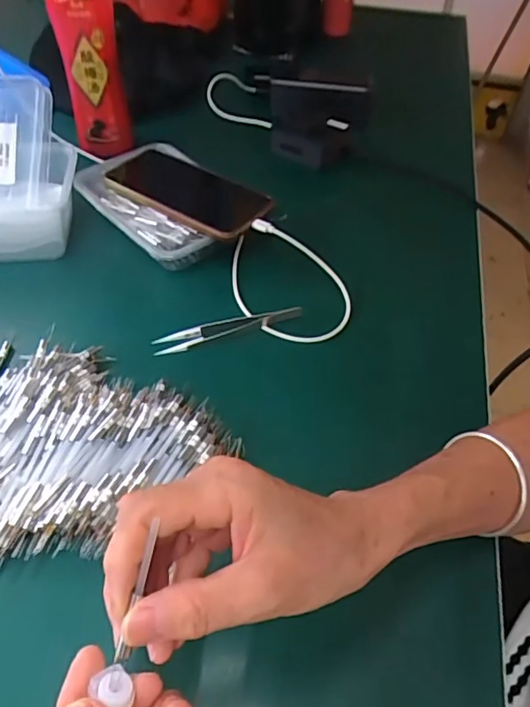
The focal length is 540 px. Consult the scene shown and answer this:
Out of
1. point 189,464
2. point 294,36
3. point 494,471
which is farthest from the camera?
point 294,36

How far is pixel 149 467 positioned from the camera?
34.9 centimetres

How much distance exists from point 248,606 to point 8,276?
0.433 m

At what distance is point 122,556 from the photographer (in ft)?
0.702

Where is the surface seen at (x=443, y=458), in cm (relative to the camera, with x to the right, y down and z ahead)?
(10.5, 6.2, 31.8)

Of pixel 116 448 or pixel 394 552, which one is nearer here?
pixel 394 552

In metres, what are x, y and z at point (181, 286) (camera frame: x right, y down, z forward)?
(-0.084, -0.067, 0.543)

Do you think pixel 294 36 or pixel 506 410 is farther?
pixel 506 410

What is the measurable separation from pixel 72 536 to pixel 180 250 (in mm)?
260

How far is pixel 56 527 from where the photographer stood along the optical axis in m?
0.327

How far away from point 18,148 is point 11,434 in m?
0.314

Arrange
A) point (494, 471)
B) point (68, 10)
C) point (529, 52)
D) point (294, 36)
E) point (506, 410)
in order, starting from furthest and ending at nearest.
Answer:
1. point (529, 52)
2. point (506, 410)
3. point (294, 36)
4. point (68, 10)
5. point (494, 471)

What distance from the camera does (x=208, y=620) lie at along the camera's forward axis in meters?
0.212

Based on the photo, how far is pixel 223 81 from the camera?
0.710 meters

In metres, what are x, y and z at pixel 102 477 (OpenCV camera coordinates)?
(-0.103, 0.079, 0.343)

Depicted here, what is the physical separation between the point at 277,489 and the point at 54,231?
1.206ft

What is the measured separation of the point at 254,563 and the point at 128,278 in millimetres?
377

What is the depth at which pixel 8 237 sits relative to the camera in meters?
0.488

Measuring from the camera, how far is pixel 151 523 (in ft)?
0.705

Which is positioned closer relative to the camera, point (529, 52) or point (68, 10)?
point (68, 10)

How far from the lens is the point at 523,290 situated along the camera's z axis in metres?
1.638

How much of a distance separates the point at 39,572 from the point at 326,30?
0.987m

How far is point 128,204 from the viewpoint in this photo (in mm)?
531
